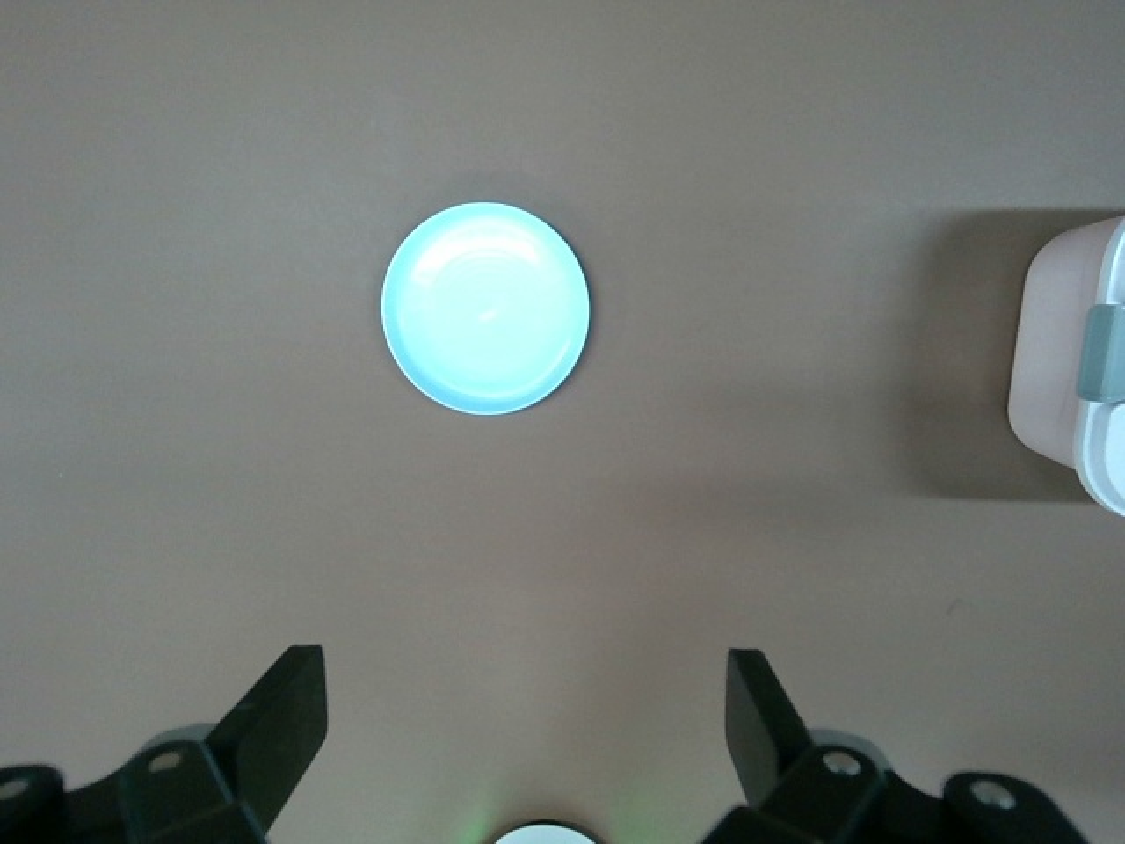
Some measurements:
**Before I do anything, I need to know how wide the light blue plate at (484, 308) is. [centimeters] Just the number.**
18.6

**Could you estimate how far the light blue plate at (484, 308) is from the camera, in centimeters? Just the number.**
61.2

